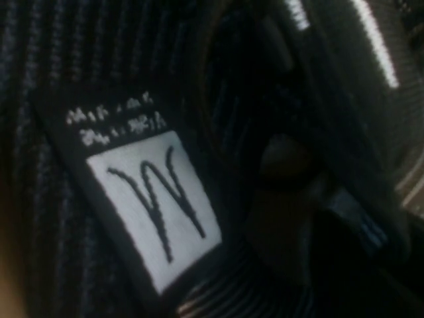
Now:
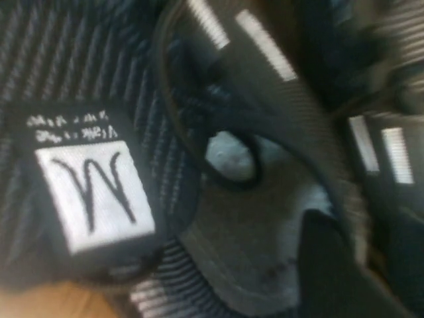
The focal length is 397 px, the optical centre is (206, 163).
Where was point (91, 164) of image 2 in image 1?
moved
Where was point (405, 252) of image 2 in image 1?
moved
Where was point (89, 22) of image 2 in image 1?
out of view
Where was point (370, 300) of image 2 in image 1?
on the gripper
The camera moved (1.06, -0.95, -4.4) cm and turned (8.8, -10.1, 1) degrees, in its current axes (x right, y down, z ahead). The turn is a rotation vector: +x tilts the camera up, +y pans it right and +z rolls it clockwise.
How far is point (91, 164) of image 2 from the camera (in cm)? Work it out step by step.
In image 1: it moved, so can't triangulate
Depth by eye ≈ 10.8 cm
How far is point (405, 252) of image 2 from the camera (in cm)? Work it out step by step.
In image 1: it moved, so can't triangulate
Depth by eye ≈ 11.3 cm
